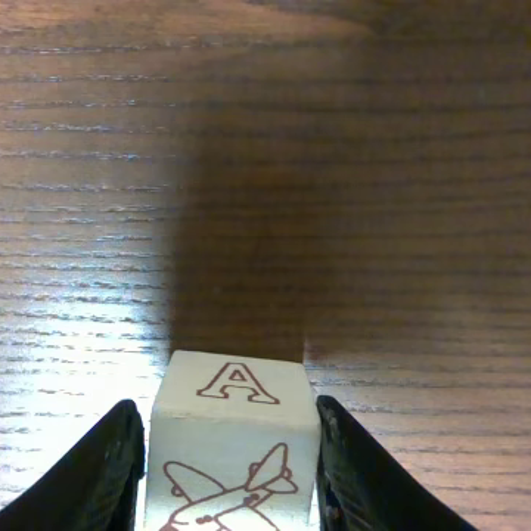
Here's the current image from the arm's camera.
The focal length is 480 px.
Input: Vertically, in the tool's frame, how far is it from the tool tip's line to the whitish block at x=233, y=418, in millimeters?
Output: Up 13 millimetres.
Input: Where does the whitish block at x=233, y=418 sit laterally compared with the fingertips, in millimeters?
Output: Right 3 millimetres.
Input: How far off are the gripper fingertips from the red aeroplane drawing at x=220, y=509, in millimeters?
Output: 14 millimetres.
Input: What depth would a depth sensor at the camera report for the whitish block at x=233, y=418, in millimeters?
Output: 82 millimetres.
